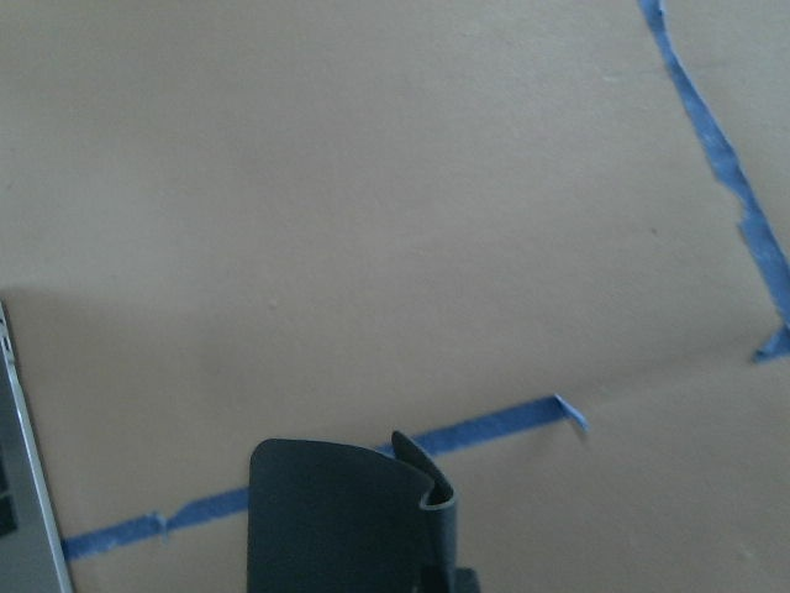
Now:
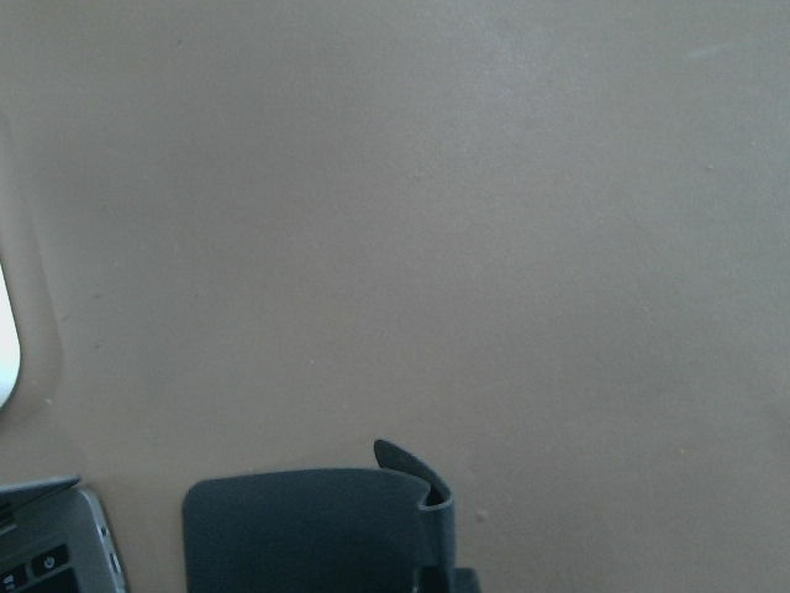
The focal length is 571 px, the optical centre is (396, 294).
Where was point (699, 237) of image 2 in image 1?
[440, 63]
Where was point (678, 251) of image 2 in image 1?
[424, 74]
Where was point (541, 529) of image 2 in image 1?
[302, 286]
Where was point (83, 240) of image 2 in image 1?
out of view
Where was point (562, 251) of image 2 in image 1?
[339, 79]
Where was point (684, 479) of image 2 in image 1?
[408, 246]
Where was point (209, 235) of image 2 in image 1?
[87, 81]
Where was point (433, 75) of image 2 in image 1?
out of view
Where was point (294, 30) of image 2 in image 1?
out of view
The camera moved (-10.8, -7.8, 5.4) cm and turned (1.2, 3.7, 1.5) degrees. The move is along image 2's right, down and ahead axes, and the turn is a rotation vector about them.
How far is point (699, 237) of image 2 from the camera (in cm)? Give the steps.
In image 1: (440, 63)
Lens distortion: small
Corrected for the turn = (440, 63) rotated by (-1.2, -3.7, -1.5) degrees = (397, 77)
Disparity in x = 397 - 699 = -302 px
Pixels from centre = 397 - 396 = 1 px
Depth = (focal length * move right - pixels from centre * move ahead) / disparity = (571 * (-10.8) - 1 * 5.4) / (-302) = (-6166.8 - 5.4) / (-302) = -6172.2 / (-302) = 20.4 cm
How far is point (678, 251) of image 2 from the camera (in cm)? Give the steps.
In image 1: (424, 74)
Lens distortion: small
Corrected for the turn = (424, 74) rotated by (-1.2, -3.7, -1.5) degrees = (381, 88)
Disparity in x = 381 - 678 = -297 px
Pixels from centre = 381 - 396 = -15 px
Depth = (focal length * move right - pixels from centre * move ahead) / disparity = (571 * (-10.8) - (-15) * 5.4) / (-297) = (-6166.8 - (-81)) / (-297) = -6085.8 / (-297) = 20.5 cm
